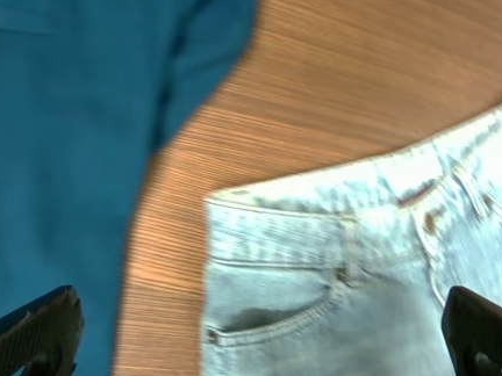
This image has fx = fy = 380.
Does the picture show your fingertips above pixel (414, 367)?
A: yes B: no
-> A
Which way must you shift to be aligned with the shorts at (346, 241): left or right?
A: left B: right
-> B
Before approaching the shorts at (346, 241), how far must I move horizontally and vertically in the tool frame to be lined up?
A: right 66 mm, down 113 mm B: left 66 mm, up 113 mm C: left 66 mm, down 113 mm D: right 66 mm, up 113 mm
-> A
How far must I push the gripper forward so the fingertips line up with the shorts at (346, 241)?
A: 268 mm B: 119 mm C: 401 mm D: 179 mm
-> D
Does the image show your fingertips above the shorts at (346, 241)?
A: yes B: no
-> B
